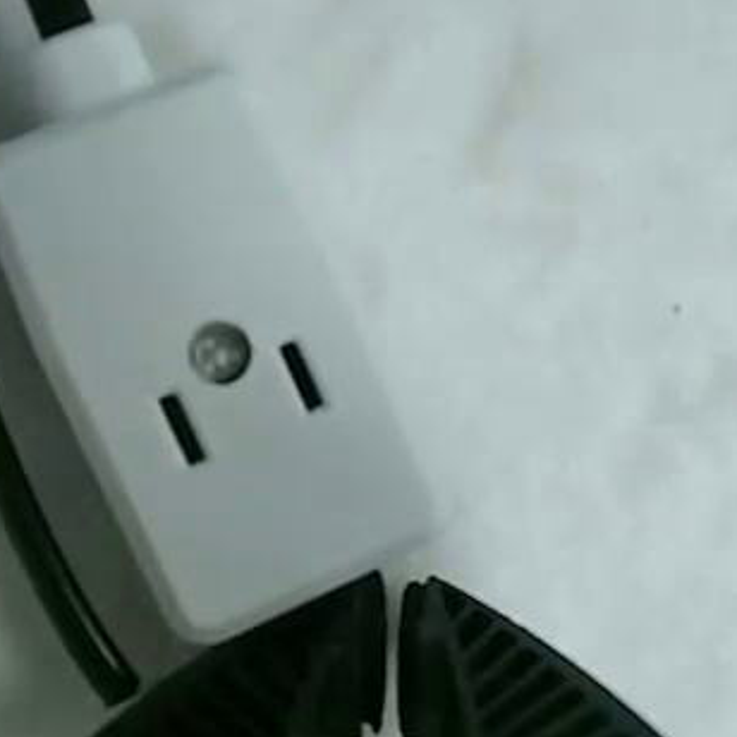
the white plug at x=183, y=312 measured width (meters) = 0.03
the white plug at x=183, y=312 max extent (meters) = 0.06
depth to the white plug at x=183, y=312 (meters) = 0.11
